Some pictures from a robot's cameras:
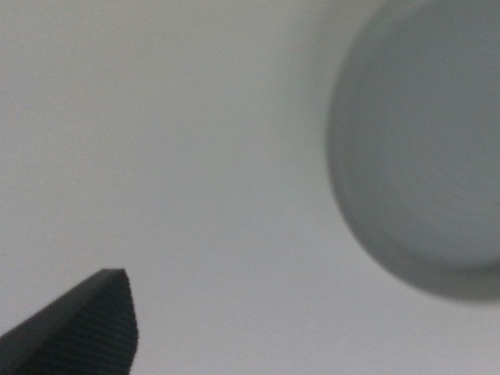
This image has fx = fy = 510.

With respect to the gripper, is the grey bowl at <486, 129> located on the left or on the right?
right
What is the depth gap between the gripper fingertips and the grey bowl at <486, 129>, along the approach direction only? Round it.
around 0.18 m
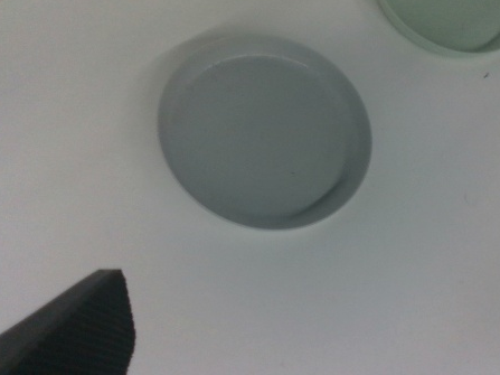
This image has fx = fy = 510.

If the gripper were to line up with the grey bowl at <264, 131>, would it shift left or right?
left
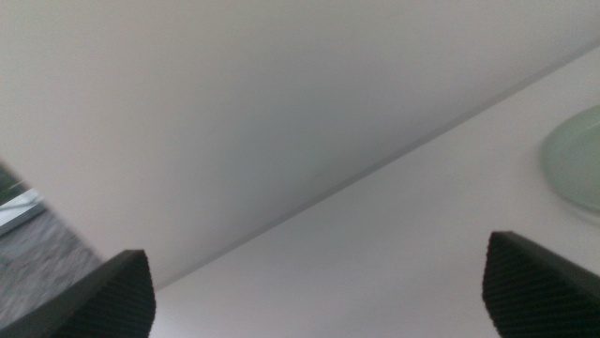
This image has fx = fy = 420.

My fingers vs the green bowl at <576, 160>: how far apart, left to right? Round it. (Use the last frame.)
0.29 m to the right
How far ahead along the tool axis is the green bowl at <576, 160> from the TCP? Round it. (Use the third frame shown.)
around 0.31 m
